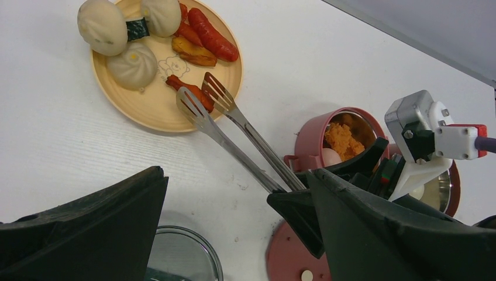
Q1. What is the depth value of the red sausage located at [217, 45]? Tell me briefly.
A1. The red sausage located at [217, 45] sits about 35.8 cm away.

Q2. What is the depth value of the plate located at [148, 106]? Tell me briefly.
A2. The plate located at [148, 106] sits about 33.9 cm away.

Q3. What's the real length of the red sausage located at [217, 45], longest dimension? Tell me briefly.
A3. Around 9.0 cm, longest side.

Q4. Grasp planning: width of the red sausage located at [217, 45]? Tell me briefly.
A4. Around 2.9 cm, I'd say.

